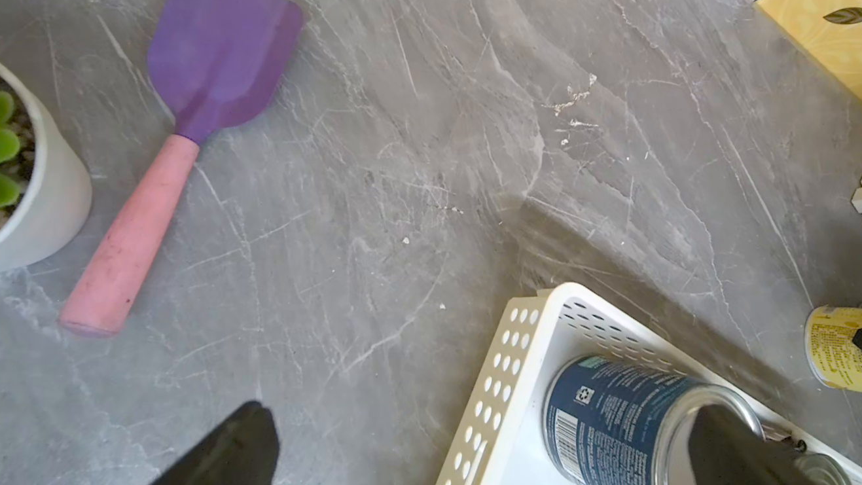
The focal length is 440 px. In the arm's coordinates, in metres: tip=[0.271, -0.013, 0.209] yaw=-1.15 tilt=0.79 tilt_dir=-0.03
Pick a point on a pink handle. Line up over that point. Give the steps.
Pink handle: at (95, 310)
Spot straight below the gripper: (348, 335)
Offset right in the picture ≈ -0.121 m
Offset up in the picture ≈ 0.018 m
Picture right, in the arm's axes = (cos(yaw), sin(yaw)) = (cos(-1.15), sin(-1.15)) = (0.408, -0.913)
Picture up, in the arm's axes = (-sin(yaw), cos(yaw)) = (0.913, 0.408)
Move = offset right × picture right + offset up × picture up = -0.121 × (0.408, -0.913) + 0.018 × (0.913, 0.408) = (-0.033, 0.118) m
New position = tip + move = (0.271, -0.013) + (-0.033, 0.118) = (0.238, 0.105) m
Distance to move = √((-0.033)² + 0.118²) = 0.123 m
Lined up to begin with (within 0.02 m)? 0.123 ≥ 0.02, so no
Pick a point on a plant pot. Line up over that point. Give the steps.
Plant pot: at (51, 212)
Spot straight below the gripper: (348, 335)
Offset right in the picture ≈ -0.133 m
Offset up in the picture ≈ 0.057 m
Picture right, in the arm's axes = (cos(yaw), sin(yaw)) = (cos(-1.15), sin(-1.15)) = (0.408, -0.913)
Picture up, in the arm's axes = (-sin(yaw), cos(yaw)) = (0.913, 0.408)
Move = offset right × picture right + offset up × picture up = -0.133 × (0.408, -0.913) + 0.057 × (0.913, 0.408) = (-0.002, 0.145) m
New position = tip + move = (0.271, -0.013) + (-0.002, 0.145) = (0.269, 0.132) m
Distance to move = √((-0.002)² + 0.145²) = 0.145 m
Lined up to begin with (within 0.02 m)? 0.145 ≥ 0.02, so no
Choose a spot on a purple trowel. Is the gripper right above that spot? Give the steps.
Purple trowel: at (226, 35)
Spot straight below the gripper: (348, 335)
Offset right in the picture ≈ -0.085 m
Offset up in the picture ≈ 0.172 m
Picture right, in the arm's axes = (cos(yaw), sin(yaw)) = (cos(-1.15), sin(-1.15)) = (0.408, -0.913)
Picture up, in the arm's axes = (-sin(yaw), cos(yaw)) = (0.913, 0.408)
Move = offset right × picture right + offset up × picture up = -0.085 × (0.408, -0.913) + 0.172 × (0.913, 0.408) = (0.122, 0.148) m
New position = tip + move = (0.271, -0.013) + (0.122, 0.148) = (0.393, 0.135) m
Distance to move = √(0.122² + 0.148²) = 0.192 m
Lined up (within 0.02 m)? 0.192 ≥ 0.02, so no
